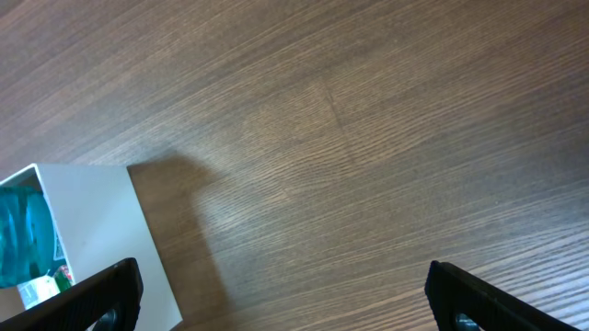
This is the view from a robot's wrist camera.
The separation between the fingertips and the bottle measures 24.5 centimeters.
